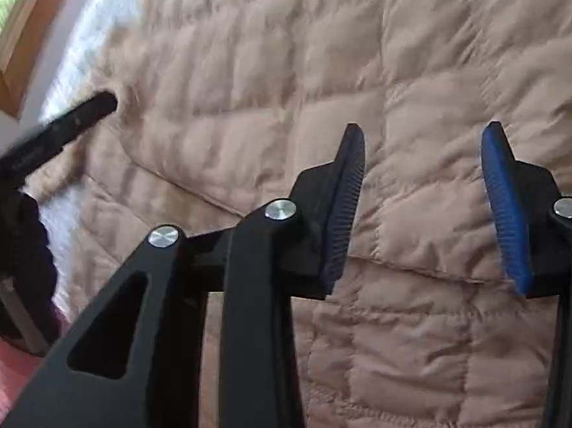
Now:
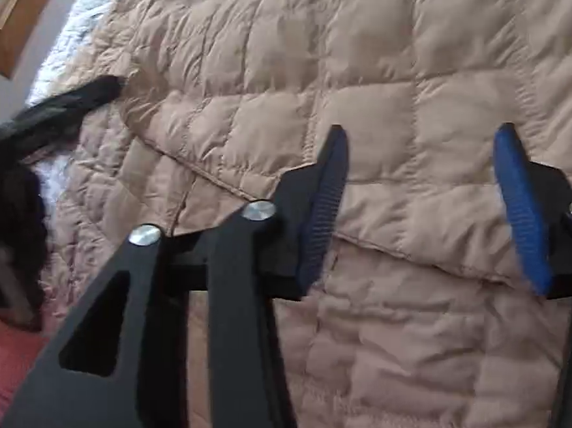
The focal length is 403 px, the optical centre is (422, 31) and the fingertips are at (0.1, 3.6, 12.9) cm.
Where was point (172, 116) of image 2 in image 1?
[167, 141]
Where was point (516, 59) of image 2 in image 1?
[477, 55]
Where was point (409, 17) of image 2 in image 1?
[378, 24]
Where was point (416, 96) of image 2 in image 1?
[385, 101]
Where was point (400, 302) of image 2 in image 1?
[385, 306]
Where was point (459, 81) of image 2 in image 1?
[424, 83]
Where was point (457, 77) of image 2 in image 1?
[422, 79]
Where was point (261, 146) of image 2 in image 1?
[247, 164]
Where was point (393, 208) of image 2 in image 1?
[366, 215]
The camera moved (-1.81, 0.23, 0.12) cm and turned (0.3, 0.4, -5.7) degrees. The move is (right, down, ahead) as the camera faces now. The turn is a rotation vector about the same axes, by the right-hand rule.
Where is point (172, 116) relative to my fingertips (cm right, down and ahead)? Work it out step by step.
Match in image 1: (167, 141)
Lens distortion: too large to triangulate
Depth by eye: about 24.5 cm
Right of the camera: about -18.0 cm
Down from the camera: about 6.1 cm
From the fingertips = (right, down, depth) - fingertips = (-18.0, 6.1, 24.5) - (0.1, 3.6, 12.9) = (-18.1, 2.5, 11.6) cm
Between the fingers? no
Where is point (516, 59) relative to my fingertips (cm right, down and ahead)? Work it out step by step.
Match in image 1: (477, 55)
Lens distortion: small
With the camera's turn undone = (477, 55) rotated by (-0.3, -0.4, 5.7) degrees = (471, 62)
Shift in x = 471 - 516 = -45 px
Pixels from centre = 471 - 422 = 49 px
Depth = (focal length * move right - pixels from centre * move ahead) / shift = (403 * (-1.81) - 49 * 0.12) / (-45) = (-729.43 - 5.88) / (-45) = -735.31 / (-45) = 16.3 cm
Right of the camera = (x - centre x) * depth / focal length = (516 - 422) * 16.3 / 403 = 3.8 cm
Down from the camera = (y - centre y) * depth / focal length = (59 - 31) * 16.3 / 403 = 1.1 cm
From the fingertips = (right, down, depth) - fingertips = (3.8, 1.1, 16.3) - (0.1, 3.6, 12.9) = (3.7, -2.5, 3.4) cm
Between the fingers? no
